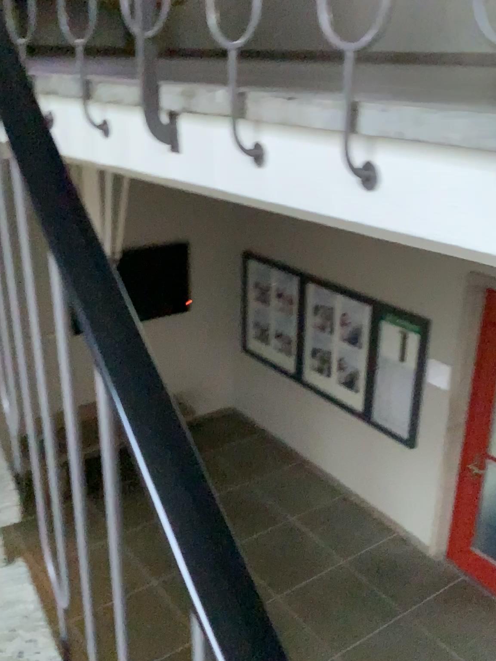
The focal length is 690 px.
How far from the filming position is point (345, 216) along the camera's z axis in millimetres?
1242

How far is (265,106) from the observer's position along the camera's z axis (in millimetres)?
1271

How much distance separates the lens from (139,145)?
5.63ft

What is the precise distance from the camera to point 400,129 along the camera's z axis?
1050 millimetres

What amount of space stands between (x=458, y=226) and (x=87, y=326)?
66 cm

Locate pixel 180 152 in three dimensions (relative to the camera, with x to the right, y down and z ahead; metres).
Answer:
(-0.15, -0.41, 1.58)

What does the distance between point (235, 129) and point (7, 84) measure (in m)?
0.55

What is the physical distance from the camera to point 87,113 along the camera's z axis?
1818 millimetres

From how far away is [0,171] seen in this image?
116 centimetres

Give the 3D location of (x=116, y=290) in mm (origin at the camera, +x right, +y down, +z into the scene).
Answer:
(-120, -36, 630)

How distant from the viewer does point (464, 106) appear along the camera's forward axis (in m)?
1.02

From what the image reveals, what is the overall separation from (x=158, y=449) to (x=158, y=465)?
0.01 m

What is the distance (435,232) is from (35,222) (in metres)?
0.62

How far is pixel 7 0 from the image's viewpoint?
1864 millimetres

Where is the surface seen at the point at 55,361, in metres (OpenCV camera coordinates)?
(-0.24, 0.04, 0.85)

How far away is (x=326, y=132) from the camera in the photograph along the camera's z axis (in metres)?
1.19
